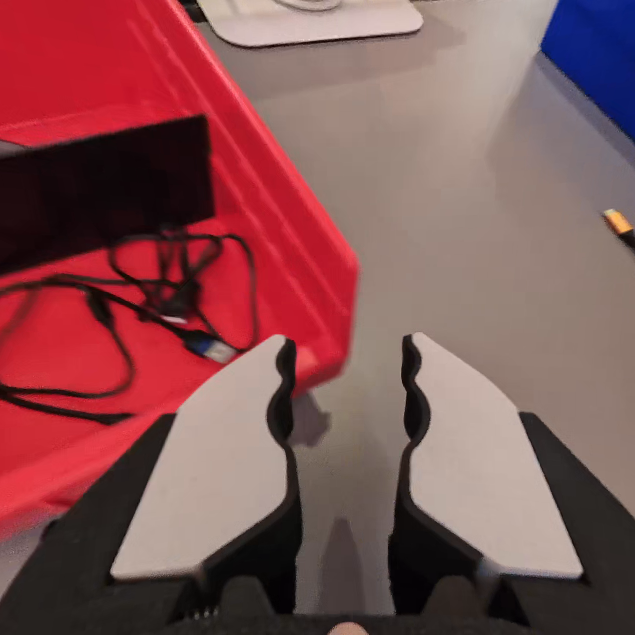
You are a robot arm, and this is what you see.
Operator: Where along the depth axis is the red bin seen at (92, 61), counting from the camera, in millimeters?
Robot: around 324 millimeters
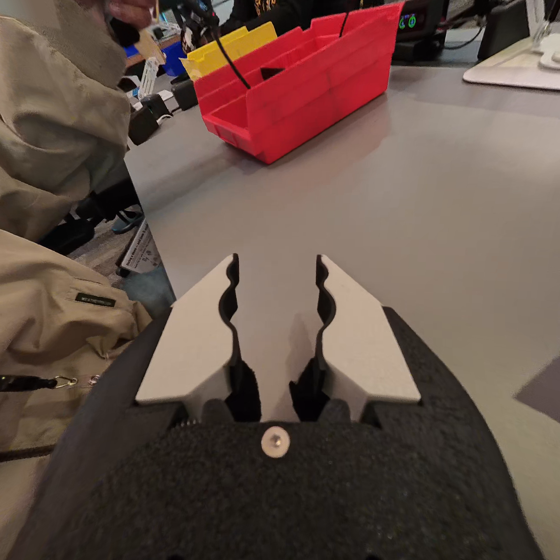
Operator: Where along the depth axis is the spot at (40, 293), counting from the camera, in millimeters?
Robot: around 237 millimeters
